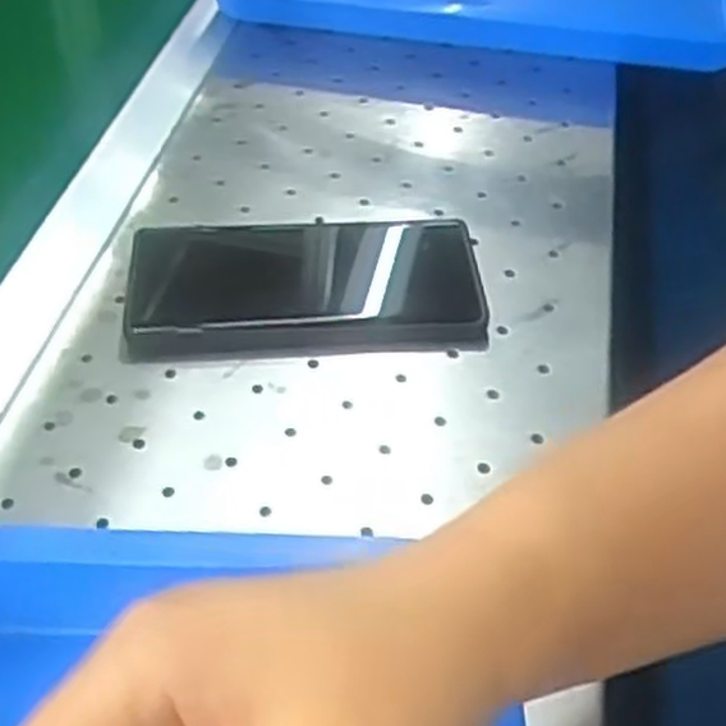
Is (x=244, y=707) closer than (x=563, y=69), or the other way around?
(x=244, y=707)

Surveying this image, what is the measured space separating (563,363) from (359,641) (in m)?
0.257

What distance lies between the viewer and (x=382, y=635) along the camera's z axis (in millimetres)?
201

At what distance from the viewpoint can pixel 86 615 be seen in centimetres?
33.9

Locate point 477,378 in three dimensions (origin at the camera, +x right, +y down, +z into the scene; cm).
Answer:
(4.9, 0.7, 43.1)

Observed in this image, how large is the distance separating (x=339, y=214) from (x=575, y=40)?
20.9 centimetres

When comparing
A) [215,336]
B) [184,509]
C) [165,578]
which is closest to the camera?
[165,578]

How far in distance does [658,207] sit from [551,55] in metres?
1.191

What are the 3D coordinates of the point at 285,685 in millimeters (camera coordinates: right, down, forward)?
(-15, 61, 192)

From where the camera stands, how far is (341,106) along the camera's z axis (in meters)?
0.578

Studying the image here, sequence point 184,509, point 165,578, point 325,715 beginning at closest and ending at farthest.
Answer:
1. point 325,715
2. point 165,578
3. point 184,509

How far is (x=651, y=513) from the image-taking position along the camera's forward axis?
0.250 metres

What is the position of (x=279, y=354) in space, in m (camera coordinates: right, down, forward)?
(-0.037, -0.004, 0.438)

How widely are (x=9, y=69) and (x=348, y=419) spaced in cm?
115.0

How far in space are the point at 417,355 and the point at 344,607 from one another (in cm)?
24.4

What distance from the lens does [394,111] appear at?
0.571 m

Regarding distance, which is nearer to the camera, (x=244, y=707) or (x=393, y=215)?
(x=244, y=707)

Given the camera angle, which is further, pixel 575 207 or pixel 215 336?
pixel 575 207

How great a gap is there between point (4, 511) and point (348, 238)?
0.202 m

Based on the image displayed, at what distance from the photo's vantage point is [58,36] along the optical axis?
1231mm

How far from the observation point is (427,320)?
1.445 ft

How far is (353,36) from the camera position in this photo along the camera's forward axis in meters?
0.630

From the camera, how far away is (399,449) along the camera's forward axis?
40.3cm
